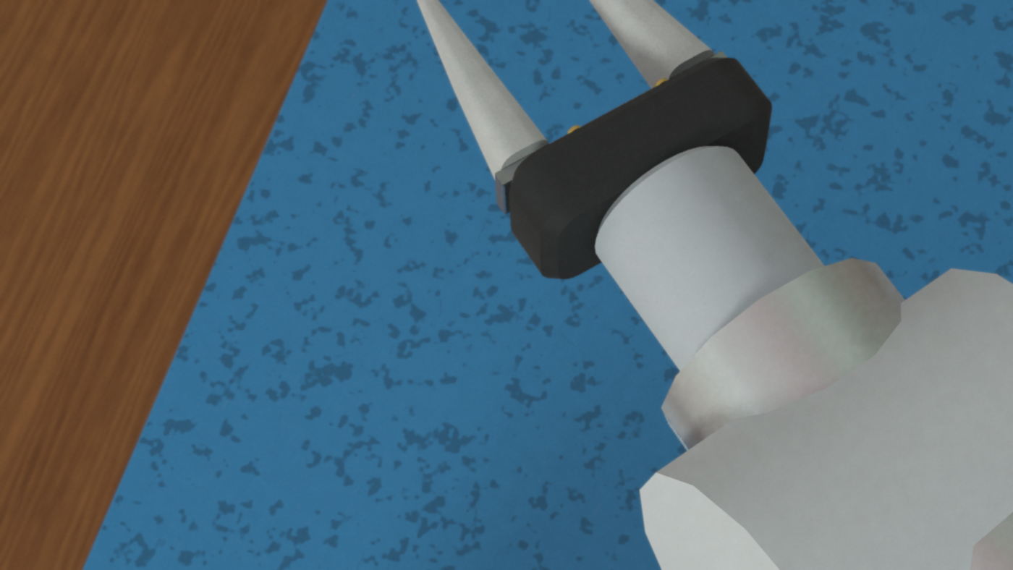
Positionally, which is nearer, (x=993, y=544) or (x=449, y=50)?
(x=993, y=544)

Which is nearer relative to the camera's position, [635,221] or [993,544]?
[993,544]

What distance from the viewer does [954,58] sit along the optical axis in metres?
1.144

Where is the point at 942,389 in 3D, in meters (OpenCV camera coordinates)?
(0.127, 0.030, 0.648)

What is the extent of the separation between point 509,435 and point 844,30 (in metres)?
0.289

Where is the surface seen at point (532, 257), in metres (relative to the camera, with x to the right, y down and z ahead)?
(0.009, -0.009, 0.743)

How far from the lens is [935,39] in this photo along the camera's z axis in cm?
115.0

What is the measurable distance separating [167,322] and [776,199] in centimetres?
87.9

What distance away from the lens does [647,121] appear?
724 mm

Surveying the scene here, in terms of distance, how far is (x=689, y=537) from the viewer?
0.673m

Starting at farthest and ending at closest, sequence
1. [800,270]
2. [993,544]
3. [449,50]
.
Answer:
1. [449,50]
2. [800,270]
3. [993,544]

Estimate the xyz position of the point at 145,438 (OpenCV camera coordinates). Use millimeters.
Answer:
(-168, 72, 1039)

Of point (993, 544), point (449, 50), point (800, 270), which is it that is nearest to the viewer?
point (993, 544)

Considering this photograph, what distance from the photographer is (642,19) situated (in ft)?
2.488

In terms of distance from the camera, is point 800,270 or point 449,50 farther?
point 449,50

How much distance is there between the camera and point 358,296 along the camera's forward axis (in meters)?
1.076

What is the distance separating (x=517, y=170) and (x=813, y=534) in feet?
0.549

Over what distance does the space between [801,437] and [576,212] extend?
114 millimetres

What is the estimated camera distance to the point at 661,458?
3.398 ft

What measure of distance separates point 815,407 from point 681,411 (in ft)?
0.176

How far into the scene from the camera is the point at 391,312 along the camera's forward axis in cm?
107.2

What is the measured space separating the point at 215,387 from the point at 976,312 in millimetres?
476

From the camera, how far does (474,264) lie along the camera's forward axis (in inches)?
42.70
